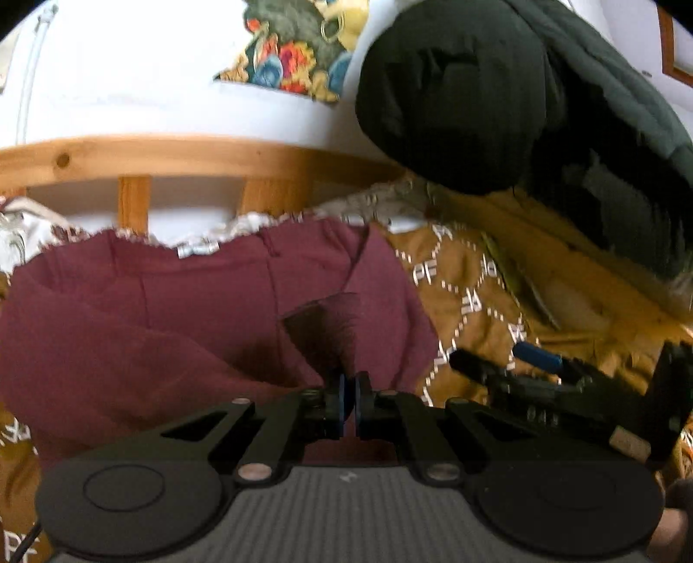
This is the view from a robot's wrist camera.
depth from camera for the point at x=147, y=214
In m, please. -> Roughly 0.393 m from the viewpoint.
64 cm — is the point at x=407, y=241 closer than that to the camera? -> Yes
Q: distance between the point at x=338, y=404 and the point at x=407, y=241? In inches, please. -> roughly 12.3 in
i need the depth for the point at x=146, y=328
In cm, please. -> The point at x=146, y=328 sits about 23.0 cm away.
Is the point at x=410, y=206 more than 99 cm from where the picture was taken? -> No
